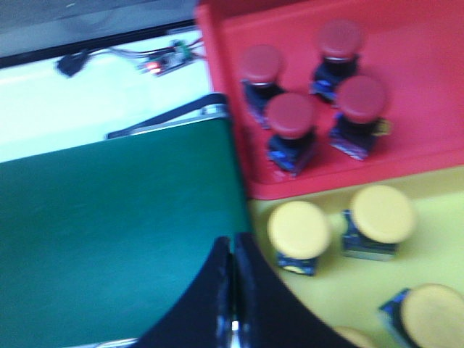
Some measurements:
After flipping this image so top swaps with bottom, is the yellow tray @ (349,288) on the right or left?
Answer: right
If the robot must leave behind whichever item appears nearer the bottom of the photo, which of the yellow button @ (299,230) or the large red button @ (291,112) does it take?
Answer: the large red button
